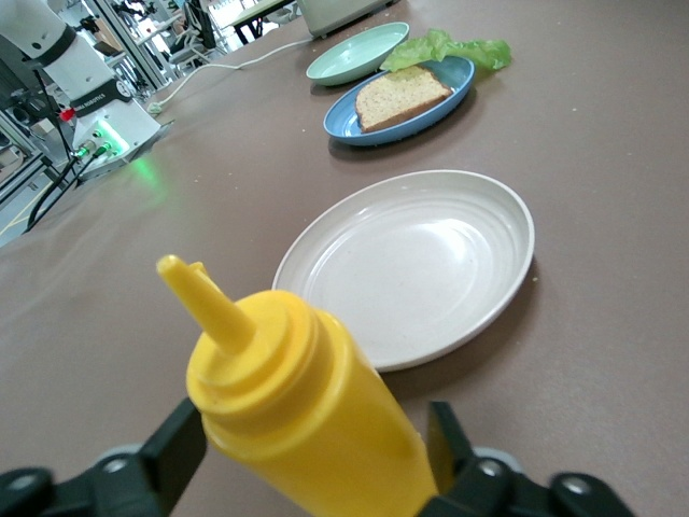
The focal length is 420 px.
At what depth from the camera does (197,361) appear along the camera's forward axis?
10.6 cm

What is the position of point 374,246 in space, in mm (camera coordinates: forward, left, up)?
(353, -23, 12)

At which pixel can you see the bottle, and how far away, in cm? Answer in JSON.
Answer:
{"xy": [307, 403], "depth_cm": 9.9}

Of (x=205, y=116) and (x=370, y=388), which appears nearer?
(x=370, y=388)

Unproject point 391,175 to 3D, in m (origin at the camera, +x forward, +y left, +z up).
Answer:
(0.438, -0.046, 0.089)

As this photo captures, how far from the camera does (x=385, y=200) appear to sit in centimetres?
37.8

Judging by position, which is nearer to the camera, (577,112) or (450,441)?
(450,441)

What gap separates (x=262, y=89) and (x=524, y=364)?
0.856 metres

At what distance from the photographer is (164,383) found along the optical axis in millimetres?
342

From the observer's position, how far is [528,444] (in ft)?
0.664

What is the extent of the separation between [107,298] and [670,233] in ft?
1.780

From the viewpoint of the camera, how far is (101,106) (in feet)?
3.074

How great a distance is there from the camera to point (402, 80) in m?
0.552

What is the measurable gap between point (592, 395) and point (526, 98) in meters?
0.342

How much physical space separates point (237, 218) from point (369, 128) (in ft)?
0.632

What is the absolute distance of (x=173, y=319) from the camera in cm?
40.5

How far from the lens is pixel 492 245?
0.297 metres
